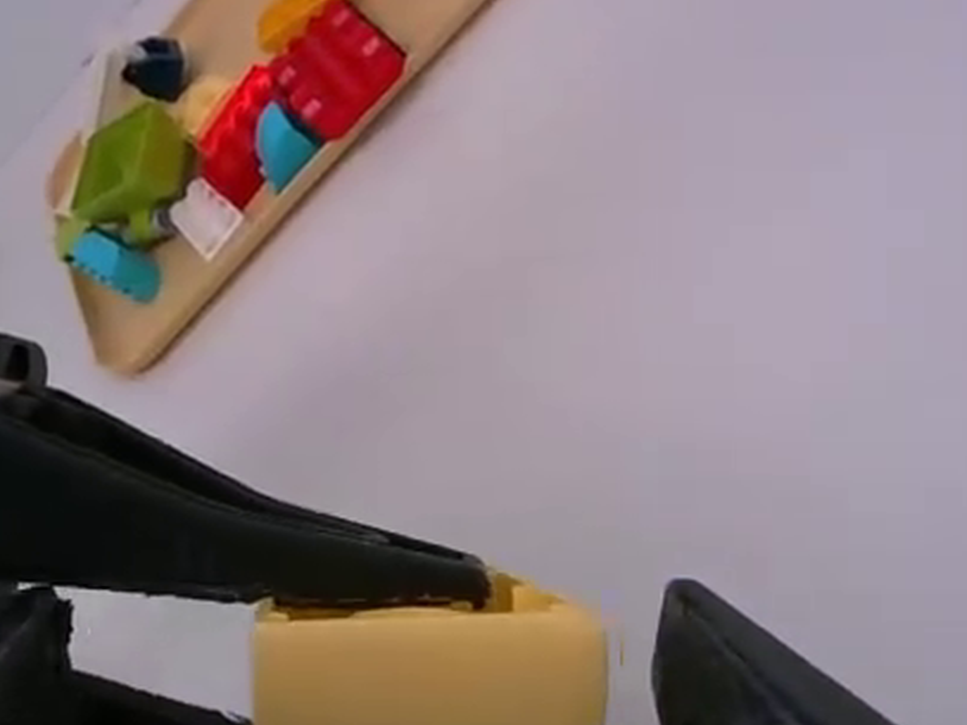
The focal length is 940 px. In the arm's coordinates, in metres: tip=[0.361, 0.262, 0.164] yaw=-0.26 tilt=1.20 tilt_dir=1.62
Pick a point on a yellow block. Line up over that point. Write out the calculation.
Yellow block: pixel (426, 700)
Going straight down, the gripper lands at: (363, 637)
Offset right in the image ≈ 0.007 m
Offset up in the image ≈ -0.006 m
Image right, in the arm's axes = (cos(yaw), sin(yaw)) = (cos(-0.26), sin(-0.26)) = (0.966, -0.257)
Image up, in the arm's axes = (-sin(yaw), cos(yaw)) = (0.257, 0.966)
Move = offset right × image right + offset up × image up = 0.007 × (0.966, -0.257) + (-0.006) × (0.257, 0.966) = (0.005, -0.008) m
New position = tip + move = (0.361, 0.262) + (0.005, -0.008) = (0.366, 0.254) m
Length of the move = √(0.005² + (-0.008)²) = 0.009 m
Lined up before the move (within 0.02 m)? 0.009 < 0.02, so yes
